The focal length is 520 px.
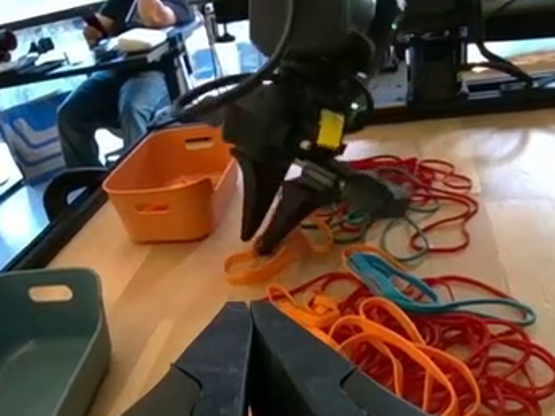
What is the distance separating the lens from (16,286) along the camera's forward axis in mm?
342

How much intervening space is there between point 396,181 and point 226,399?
44.9 cm

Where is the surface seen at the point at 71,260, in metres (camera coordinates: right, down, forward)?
(-0.194, 0.049, 0.469)

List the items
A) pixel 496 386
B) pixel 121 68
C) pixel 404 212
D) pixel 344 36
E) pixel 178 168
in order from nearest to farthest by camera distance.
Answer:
pixel 496 386 < pixel 344 36 < pixel 404 212 < pixel 178 168 < pixel 121 68

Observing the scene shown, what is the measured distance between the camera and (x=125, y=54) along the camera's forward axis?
6.079 ft

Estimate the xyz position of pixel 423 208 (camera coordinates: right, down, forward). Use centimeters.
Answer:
(11.9, 0.1, 45.5)

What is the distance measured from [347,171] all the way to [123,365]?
0.206 m

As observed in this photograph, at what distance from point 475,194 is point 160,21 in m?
2.001

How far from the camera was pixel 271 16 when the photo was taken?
32.0 cm

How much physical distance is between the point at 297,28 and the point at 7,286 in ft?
0.843

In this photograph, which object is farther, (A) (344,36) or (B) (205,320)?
(B) (205,320)

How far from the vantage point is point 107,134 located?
2.496m

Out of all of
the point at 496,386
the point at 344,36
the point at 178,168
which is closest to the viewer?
the point at 496,386

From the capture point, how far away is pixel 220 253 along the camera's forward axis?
44.0cm

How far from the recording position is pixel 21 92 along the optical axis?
2.852 meters

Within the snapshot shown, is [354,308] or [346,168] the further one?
[346,168]

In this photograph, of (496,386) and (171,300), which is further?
(171,300)

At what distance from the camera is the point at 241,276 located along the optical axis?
398 mm

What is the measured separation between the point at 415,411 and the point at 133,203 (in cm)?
41.8

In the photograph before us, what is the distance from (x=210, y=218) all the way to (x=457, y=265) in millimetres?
203

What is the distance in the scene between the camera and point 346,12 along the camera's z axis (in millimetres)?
308

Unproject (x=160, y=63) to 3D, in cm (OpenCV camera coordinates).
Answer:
(-44.2, -54.2, 194.1)

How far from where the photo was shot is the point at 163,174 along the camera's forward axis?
1.902 ft
